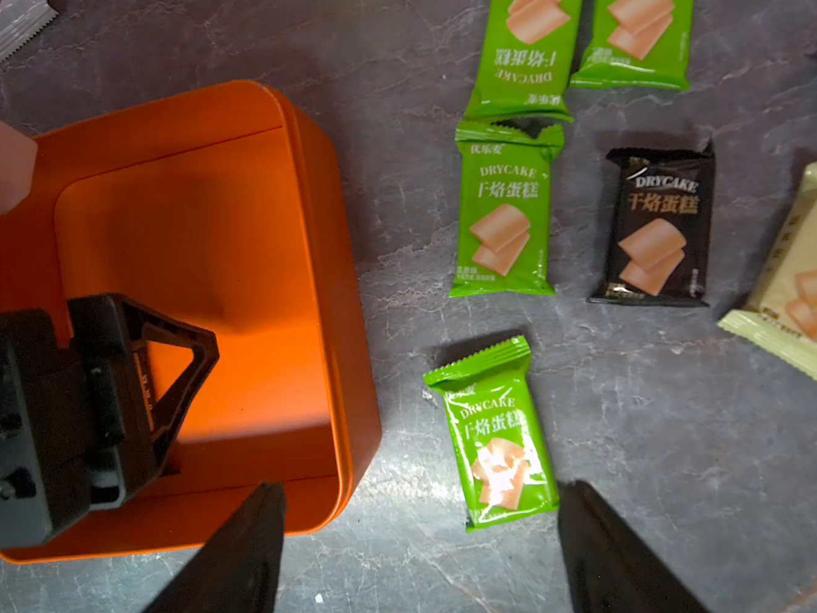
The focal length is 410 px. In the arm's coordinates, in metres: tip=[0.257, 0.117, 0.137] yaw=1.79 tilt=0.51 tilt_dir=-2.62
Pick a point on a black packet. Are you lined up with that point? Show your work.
Black packet: at (667, 178)
Going straight down, the gripper lands at: (455, 390)
Error right in the picture ≈ 0.096 m
Error up in the picture ≈ 0.094 m
Picture right, in the arm's axes = (cos(yaw), sin(yaw)) = (cos(1.79), sin(1.79)) = (-0.217, 0.976)
Picture up, in the arm's axes = (-sin(yaw), cos(yaw)) = (-0.976, -0.217)
Move = error right × picture right + error up × picture up = 0.096 × (-0.217, 0.976) + 0.094 × (-0.976, -0.217) = (-0.113, 0.073) m
New position = tip + move = (0.257, 0.117) + (-0.113, 0.073) = (0.144, 0.190) m
Length of the move = √((-0.113)² + 0.073²) = 0.135 m
Lined up (within 0.02 m)? 0.135 ≥ 0.02, so no
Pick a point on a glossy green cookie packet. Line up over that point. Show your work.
Glossy green cookie packet: at (536, 4)
Going straight down, the gripper lands at: (455, 390)
Error right in the picture ≈ 0.038 m
Error up in the picture ≈ 0.176 m
Picture right, in the arm's axes = (cos(yaw), sin(yaw)) = (cos(1.79), sin(1.79)) = (-0.217, 0.976)
Picture up, in the arm's axes = (-sin(yaw), cos(yaw)) = (-0.976, -0.217)
Move = error right × picture right + error up × picture up = 0.038 × (-0.217, 0.976) + 0.176 × (-0.976, -0.217) = (-0.180, -0.001) m
New position = tip + move = (0.257, 0.117) + (-0.180, -0.001) = (0.077, 0.116) m
Length of the move = √((-0.180)² + (-0.001)²) = 0.180 m
Lined up before the move (within 0.02 m)? 0.180 ≥ 0.02, so no
